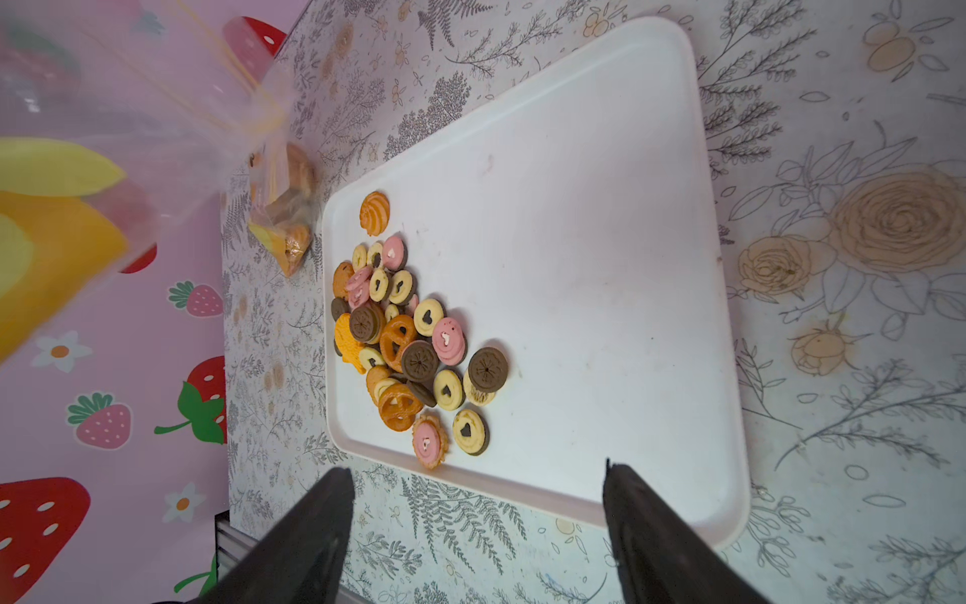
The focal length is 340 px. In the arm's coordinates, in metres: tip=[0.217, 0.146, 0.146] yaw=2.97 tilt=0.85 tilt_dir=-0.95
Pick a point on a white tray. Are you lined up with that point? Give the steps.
White tray: pixel (551, 202)
Going straight down, the gripper lands at: (623, 406)
Error right in the image ≈ -0.042 m
Error up in the image ≈ 0.123 m
Image right, in the arm's axes = (cos(yaw), sin(yaw)) = (cos(2.97), sin(2.97)) = (-0.985, 0.171)
Image up, in the arm's axes = (-sin(yaw), cos(yaw)) = (-0.171, -0.985)
Move = error right · image right + error up · image up = -0.042 · (-0.985, 0.171) + 0.123 · (-0.171, -0.985) = (0.020, -0.128) m
Goal = tip + move = (0.217, 0.146) + (0.020, -0.128) = (0.237, 0.018) m
Length of the move = √(0.020² + (-0.128)²) = 0.130 m
Lined up (within 0.02 m)? 0.130 ≥ 0.02, so no
